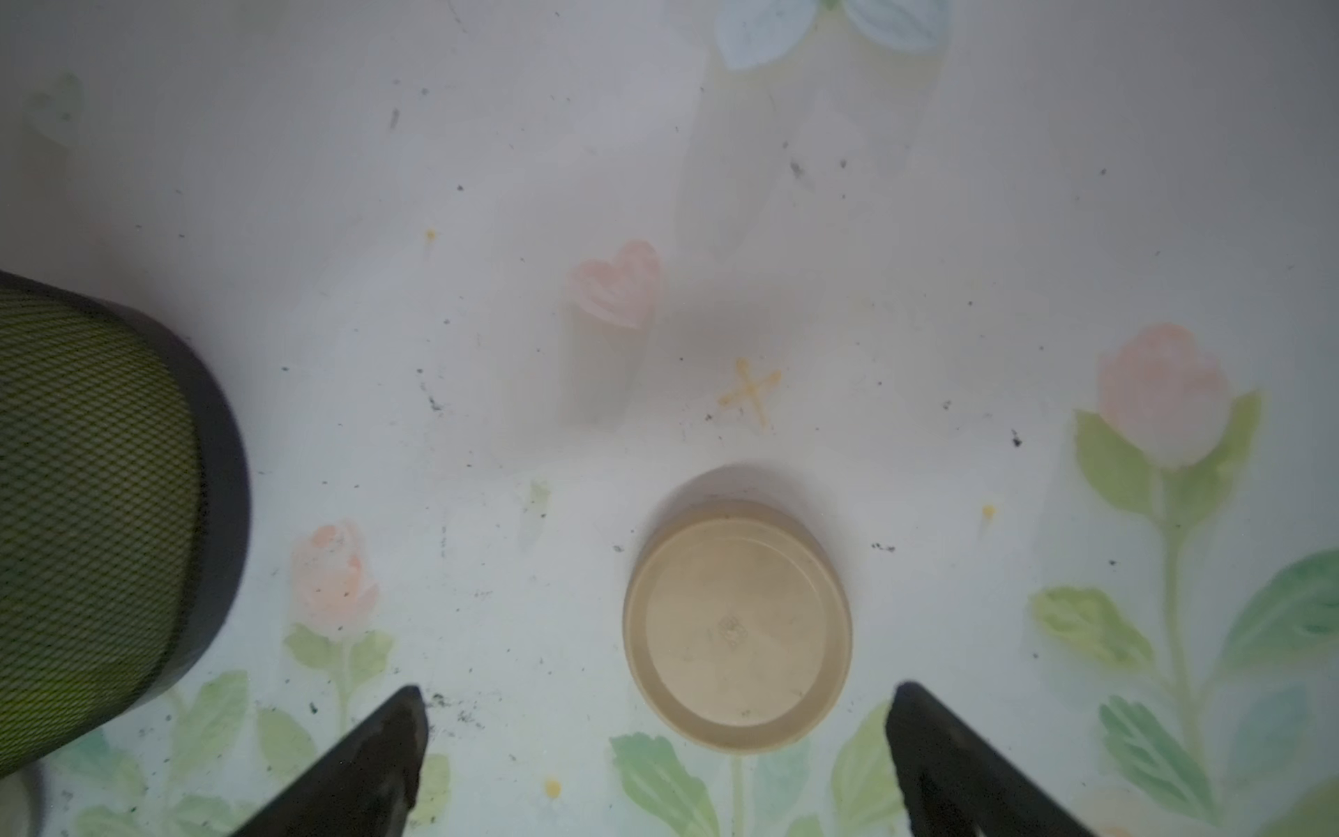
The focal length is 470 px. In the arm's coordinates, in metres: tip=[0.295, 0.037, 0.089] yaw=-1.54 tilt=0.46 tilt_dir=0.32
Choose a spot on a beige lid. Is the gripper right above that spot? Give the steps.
Beige lid: at (736, 614)
Going straight down, the gripper lands at: (691, 575)
Gap right in the picture ≈ 0.017 m
Gap up in the picture ≈ -0.014 m
Picture right, in the arm's axes = (cos(yaw), sin(yaw)) = (cos(-1.54), sin(-1.54)) = (0.031, -1.000)
Picture up, in the arm's axes = (-sin(yaw), cos(yaw)) = (1.000, 0.031)
Move = gap right · picture right + gap up · picture up = 0.017 · (0.031, -1.000) + (-0.014) · (1.000, 0.031) = (-0.013, -0.017) m
Target = tip + move = (0.295, 0.037) + (-0.013, -0.017) = (0.282, 0.020) m
Distance to move = √((-0.013)² + (-0.017)²) = 0.021 m
Lined up (within 0.02 m)? 0.021 ≥ 0.02, so no
